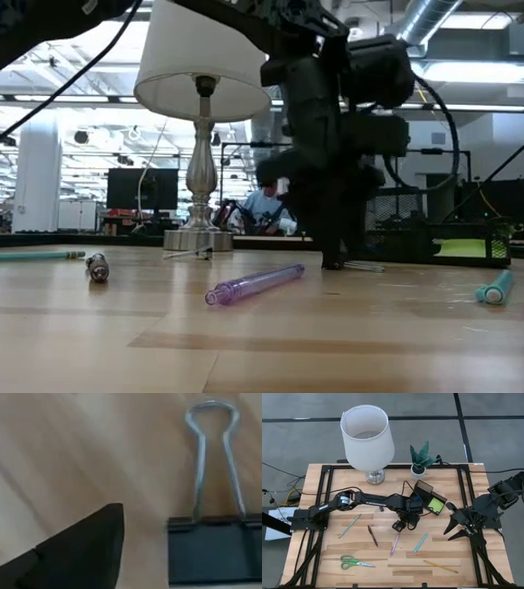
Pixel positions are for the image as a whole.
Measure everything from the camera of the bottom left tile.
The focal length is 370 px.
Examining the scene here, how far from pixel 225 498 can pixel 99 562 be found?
0.156 ft

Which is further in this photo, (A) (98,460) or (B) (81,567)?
(A) (98,460)

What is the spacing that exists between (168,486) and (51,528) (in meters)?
0.042

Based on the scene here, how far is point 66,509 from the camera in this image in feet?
0.412

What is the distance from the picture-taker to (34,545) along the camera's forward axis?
0.428 feet

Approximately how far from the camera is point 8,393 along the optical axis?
121 millimetres

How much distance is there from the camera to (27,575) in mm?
68

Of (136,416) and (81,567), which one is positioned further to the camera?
(136,416)

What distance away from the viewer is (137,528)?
0.402 ft

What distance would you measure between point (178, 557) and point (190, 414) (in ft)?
0.147

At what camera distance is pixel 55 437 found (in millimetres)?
121

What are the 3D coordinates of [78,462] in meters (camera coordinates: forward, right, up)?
(0.122, -0.016, 0.009)

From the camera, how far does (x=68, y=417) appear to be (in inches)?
4.68

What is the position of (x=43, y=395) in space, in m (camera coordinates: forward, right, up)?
(0.119, -0.027, 0.030)

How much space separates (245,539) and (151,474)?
0.118ft

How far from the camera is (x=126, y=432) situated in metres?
0.116
